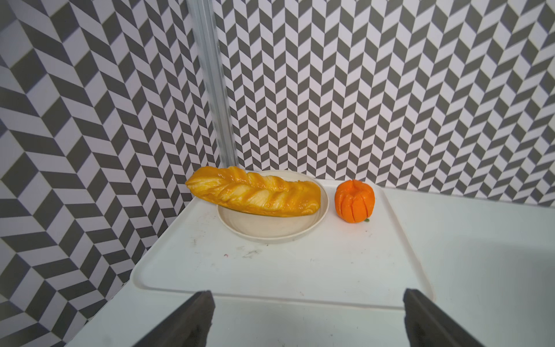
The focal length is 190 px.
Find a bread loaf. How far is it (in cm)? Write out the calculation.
Location: (255, 195)
Endpoints: (188, 179), (320, 205)
Apparent size = sqrt((320 - 188)^2 + (205 - 179)^2) = 135 px
Actual size: about 23.0 cm
Depth = focal length * actual size / apparent size = 190 * 23.0 / 135 = 32.4 cm
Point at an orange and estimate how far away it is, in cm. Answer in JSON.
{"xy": [355, 201], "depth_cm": 32.4}
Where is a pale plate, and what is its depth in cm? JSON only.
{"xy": [270, 231], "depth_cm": 32.0}
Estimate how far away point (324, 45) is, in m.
0.375
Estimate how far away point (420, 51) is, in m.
0.348
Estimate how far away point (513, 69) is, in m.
0.331
